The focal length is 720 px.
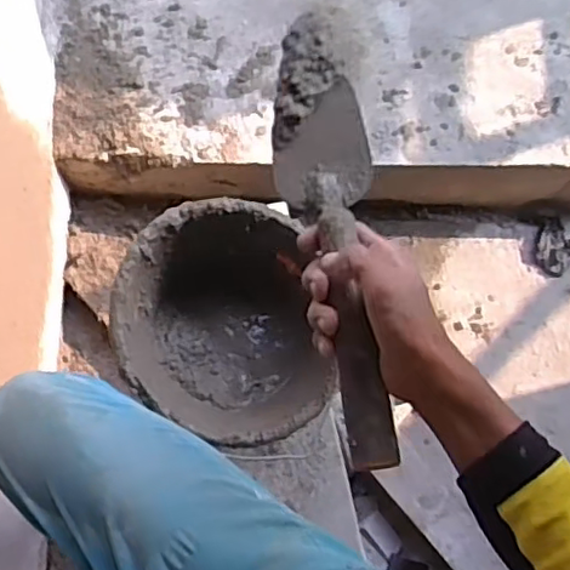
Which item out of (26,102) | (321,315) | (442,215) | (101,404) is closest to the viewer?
(321,315)

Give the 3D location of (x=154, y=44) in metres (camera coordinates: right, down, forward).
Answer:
(-0.319, -0.582, 1.781)

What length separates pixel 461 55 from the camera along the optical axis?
181.3 centimetres

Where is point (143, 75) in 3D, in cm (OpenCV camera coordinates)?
(-34.4, -50.3, 176.6)

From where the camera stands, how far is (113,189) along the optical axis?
1.79 m

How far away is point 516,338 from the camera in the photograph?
75.56 inches

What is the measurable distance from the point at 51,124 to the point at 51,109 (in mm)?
41

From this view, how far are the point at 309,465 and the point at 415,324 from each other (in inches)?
17.78

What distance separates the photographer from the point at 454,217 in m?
1.94

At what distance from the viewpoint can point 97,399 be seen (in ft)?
2.06

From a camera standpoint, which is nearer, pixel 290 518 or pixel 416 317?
pixel 416 317

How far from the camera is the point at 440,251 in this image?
6.399 feet

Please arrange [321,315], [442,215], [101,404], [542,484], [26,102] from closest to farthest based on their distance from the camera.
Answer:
1. [542,484]
2. [321,315]
3. [101,404]
4. [26,102]
5. [442,215]

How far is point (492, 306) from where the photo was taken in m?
1.90

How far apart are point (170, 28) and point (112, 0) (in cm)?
17.2

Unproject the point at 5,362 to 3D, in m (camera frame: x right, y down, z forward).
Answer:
(-0.540, 0.148, 1.351)

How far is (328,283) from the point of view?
0.51 meters

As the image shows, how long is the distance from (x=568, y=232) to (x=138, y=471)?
1.64 meters

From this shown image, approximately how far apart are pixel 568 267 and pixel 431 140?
0.54m

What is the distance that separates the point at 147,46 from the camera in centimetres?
178.3

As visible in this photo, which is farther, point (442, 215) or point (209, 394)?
point (442, 215)

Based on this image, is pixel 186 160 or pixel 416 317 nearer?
pixel 416 317

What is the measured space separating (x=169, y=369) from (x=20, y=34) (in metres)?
1.05
